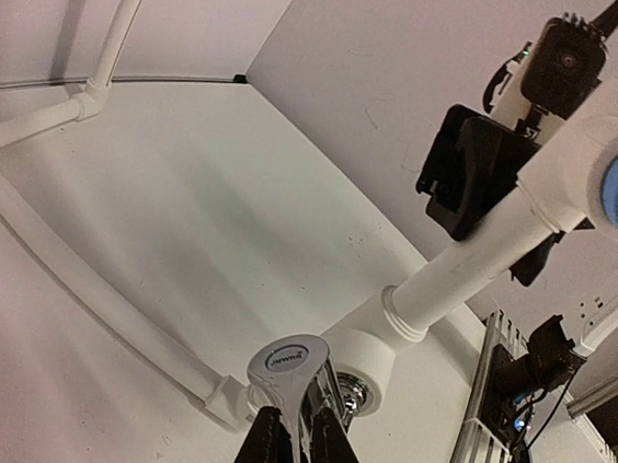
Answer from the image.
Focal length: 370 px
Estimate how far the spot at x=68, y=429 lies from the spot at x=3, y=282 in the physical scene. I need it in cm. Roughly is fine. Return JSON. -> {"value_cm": 13}
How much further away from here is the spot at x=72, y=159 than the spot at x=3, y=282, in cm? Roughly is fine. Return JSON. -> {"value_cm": 12}
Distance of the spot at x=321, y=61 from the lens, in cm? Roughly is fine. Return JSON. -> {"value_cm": 70}
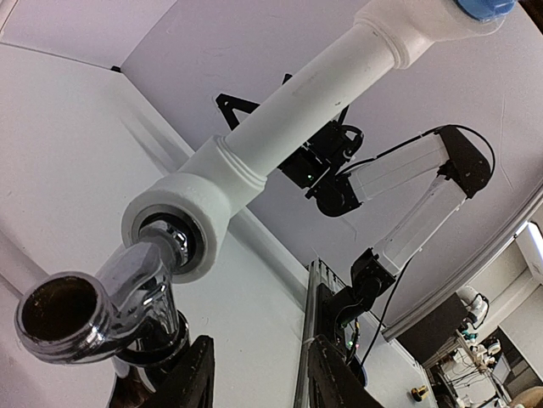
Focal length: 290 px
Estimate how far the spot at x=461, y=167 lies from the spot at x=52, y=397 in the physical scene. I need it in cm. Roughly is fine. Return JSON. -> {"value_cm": 56}
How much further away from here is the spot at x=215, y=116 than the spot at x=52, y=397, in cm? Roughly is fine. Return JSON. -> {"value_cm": 52}
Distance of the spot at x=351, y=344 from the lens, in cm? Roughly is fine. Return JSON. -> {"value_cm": 50}
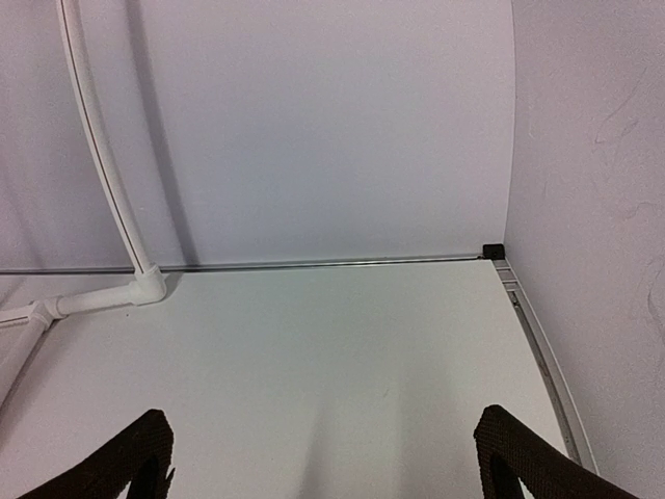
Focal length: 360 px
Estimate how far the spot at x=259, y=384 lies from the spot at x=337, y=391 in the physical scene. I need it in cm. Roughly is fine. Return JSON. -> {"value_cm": 7}
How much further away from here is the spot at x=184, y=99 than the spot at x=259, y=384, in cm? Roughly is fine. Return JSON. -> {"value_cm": 12}
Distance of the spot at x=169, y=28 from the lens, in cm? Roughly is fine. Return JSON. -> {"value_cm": 37}
